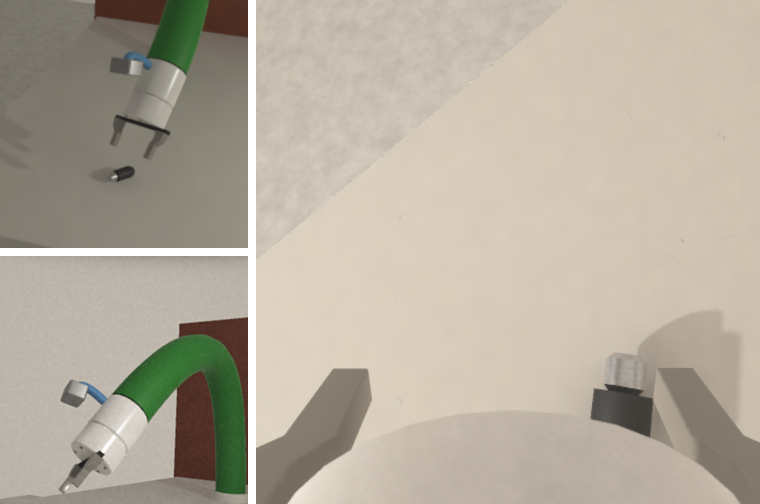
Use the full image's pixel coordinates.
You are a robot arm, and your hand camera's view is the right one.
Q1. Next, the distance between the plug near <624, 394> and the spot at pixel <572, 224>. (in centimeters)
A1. I get 7.8 centimeters.

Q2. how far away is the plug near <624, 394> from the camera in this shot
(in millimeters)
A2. It's 165 millimeters away.

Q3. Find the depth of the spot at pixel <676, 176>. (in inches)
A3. 8.1 inches, roughly.

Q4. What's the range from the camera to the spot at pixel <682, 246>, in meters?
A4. 0.196 meters from the camera.

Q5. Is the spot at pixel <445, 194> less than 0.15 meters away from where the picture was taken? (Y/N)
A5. N

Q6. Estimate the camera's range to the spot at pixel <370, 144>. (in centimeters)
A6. 144.5 centimeters or so.

